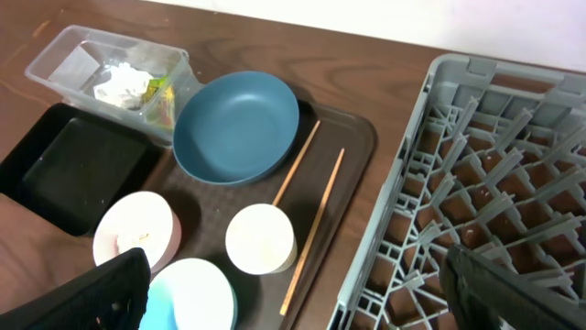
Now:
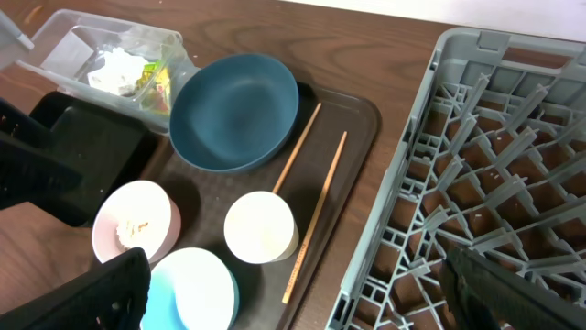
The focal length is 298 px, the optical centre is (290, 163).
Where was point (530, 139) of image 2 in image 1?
[517, 159]
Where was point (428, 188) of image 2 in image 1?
[421, 204]
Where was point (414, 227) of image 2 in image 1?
[408, 241]
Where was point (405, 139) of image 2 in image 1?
[400, 156]
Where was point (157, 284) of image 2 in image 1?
[156, 293]
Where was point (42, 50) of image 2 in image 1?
[50, 63]
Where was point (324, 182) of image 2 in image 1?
[322, 196]
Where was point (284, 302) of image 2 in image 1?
[281, 313]
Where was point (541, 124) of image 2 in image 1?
[528, 145]
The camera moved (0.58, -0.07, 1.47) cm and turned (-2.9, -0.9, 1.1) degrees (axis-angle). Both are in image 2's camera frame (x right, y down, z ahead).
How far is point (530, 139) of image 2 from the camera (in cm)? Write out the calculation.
Match in image 1: (517, 159)
Lens distortion: small
Corrected for the turn = (517, 159) rotated by (2.9, 0.9, -1.1) degrees = (525, 139)
Parallax in x = 525 - 530 = -5 px, too small to triangulate
Depth by eye ≈ 28.9 cm
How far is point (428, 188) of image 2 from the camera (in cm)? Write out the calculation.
Match in image 1: (421, 204)
Lens distortion: small
Corrected for the turn = (421, 204) rotated by (2.9, 0.9, -1.1) degrees = (427, 186)
Parallax in y = 186 - 188 = -2 px, too small to triangulate
Depth by eye ≈ 36.4 cm
